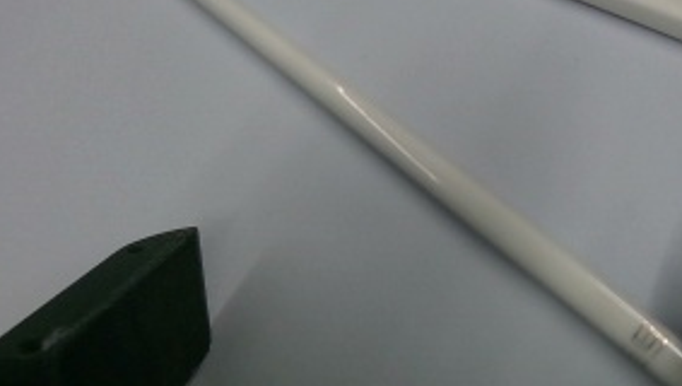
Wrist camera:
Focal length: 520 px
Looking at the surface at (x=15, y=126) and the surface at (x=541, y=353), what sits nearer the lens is the surface at (x=541, y=353).
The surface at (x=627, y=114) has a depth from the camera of 0.111m.
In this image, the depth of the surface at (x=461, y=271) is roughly 0.102m.
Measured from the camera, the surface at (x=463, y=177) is 0.109m away.
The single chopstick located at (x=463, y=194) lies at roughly 0.107m from the camera.
